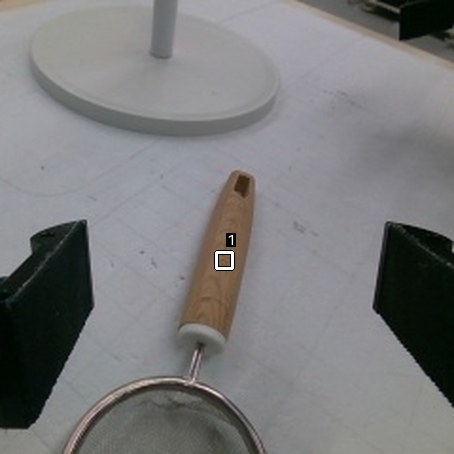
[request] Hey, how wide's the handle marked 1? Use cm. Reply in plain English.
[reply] The handle marked 1 is roughly 2.2 cm across.
